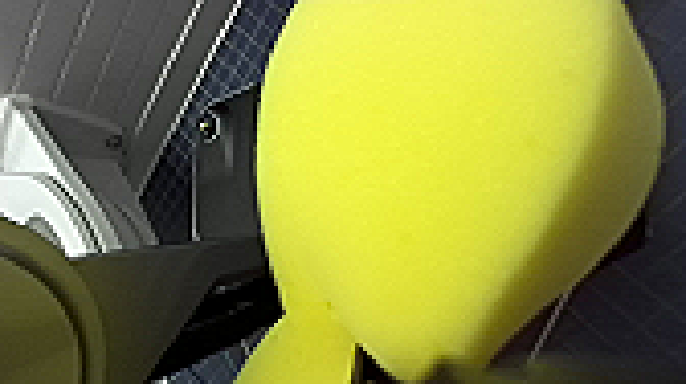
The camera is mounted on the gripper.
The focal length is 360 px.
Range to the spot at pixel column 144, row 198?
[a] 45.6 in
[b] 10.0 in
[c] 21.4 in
[a]
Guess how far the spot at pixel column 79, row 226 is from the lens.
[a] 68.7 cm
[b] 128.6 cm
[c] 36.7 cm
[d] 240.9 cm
[a]
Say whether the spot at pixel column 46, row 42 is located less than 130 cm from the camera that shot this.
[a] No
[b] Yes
[b]
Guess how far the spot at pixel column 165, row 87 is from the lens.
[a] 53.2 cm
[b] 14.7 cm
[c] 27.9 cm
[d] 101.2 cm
[d]
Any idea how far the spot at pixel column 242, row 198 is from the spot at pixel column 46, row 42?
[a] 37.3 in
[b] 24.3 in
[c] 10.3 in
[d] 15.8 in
[b]
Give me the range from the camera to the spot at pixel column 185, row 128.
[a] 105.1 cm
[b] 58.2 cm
[a]
